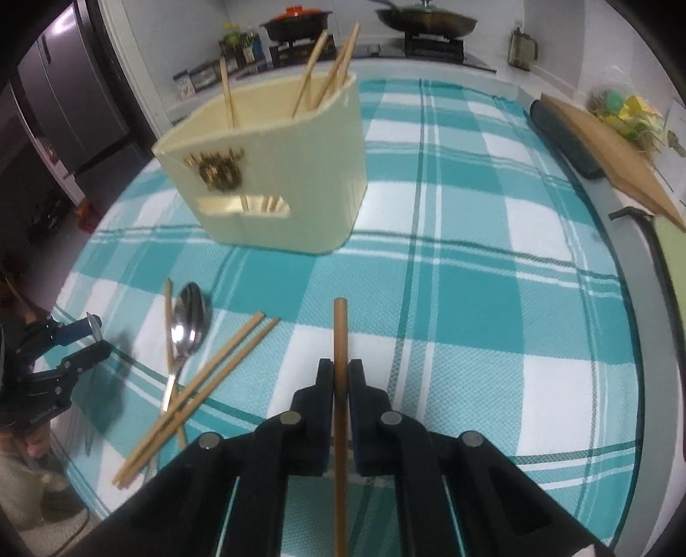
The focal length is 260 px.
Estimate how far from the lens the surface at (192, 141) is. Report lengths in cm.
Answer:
13.9 centimetres.
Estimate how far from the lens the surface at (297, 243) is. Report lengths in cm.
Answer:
21.7 centimetres.
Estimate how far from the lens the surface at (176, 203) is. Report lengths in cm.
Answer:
31.8 centimetres.
